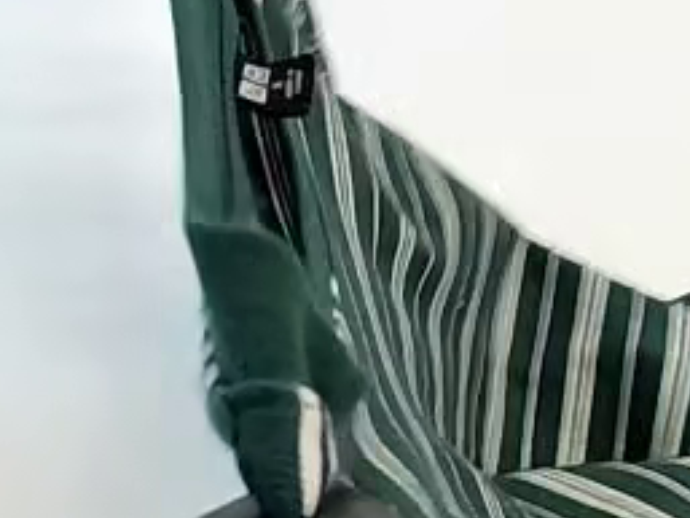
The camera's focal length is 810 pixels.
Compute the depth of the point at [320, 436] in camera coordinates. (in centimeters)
Maybe 8.6 centimeters.

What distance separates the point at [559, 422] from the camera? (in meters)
Around 0.324 meters.

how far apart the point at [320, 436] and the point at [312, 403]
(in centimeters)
Around 0.5 centimeters.

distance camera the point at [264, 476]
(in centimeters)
About 8.0 centimeters from the camera.

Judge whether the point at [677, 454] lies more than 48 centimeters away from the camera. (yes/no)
No

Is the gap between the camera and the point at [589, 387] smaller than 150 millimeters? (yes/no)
No

